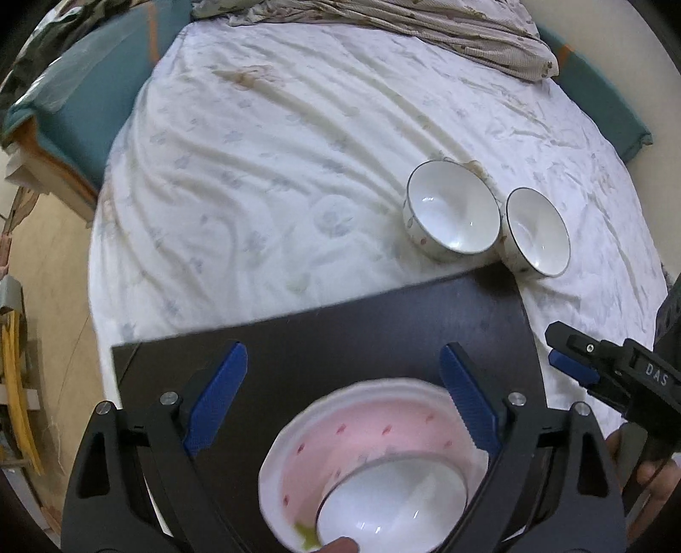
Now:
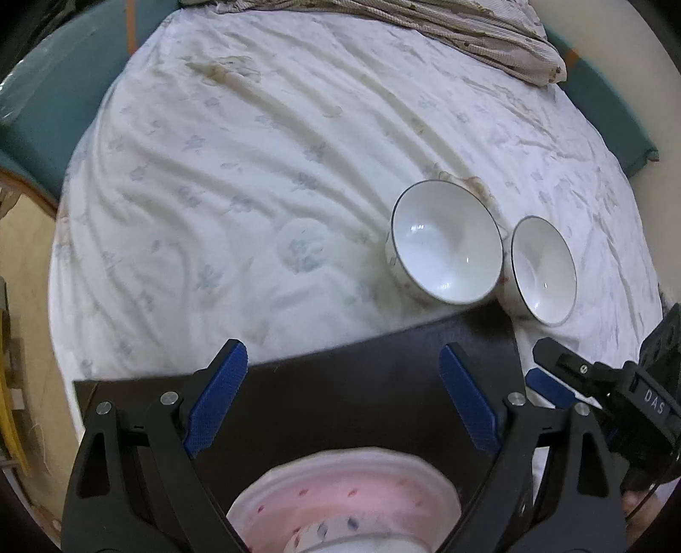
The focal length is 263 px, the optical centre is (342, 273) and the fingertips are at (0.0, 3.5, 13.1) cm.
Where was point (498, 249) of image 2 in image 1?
[496, 215]
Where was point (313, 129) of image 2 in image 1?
[336, 125]
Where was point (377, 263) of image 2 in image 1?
[397, 229]
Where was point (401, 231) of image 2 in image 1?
[415, 199]
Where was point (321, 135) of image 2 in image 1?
[343, 130]
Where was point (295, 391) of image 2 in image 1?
[332, 334]
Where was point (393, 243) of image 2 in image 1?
[409, 207]
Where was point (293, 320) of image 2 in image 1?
[329, 274]
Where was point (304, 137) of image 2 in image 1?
[328, 132]
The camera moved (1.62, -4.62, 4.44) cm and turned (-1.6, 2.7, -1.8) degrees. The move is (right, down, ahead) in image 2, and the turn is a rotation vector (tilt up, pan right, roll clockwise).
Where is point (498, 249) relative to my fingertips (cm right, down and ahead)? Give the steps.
Match in image 1: (496, 215)
Lens distortion: too large to triangulate
Depth ≈ 21.4 cm
Right of the camera ≈ 14.6 cm
Down from the camera ≈ -2.3 cm
From the fingertips = (right, down, depth) − fingertips = (14.6, -2.3, 21.4) − (0.0, 3.5, 13.1) = (14.6, -5.8, 8.3) cm
Between the fingers? no
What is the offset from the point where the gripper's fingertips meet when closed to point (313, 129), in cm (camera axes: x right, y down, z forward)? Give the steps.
Match in image 1: (336, 125)
Lens distortion: too large to triangulate
Depth ≈ 26.6 cm
Right of the camera ≈ -3.3 cm
Down from the camera ≈ -16.5 cm
From the fingertips = (right, down, depth) − fingertips = (-3.3, -16.5, 26.6) − (0.0, 3.5, 13.1) = (-3.3, -20.0, 13.5) cm
Between the fingers? no
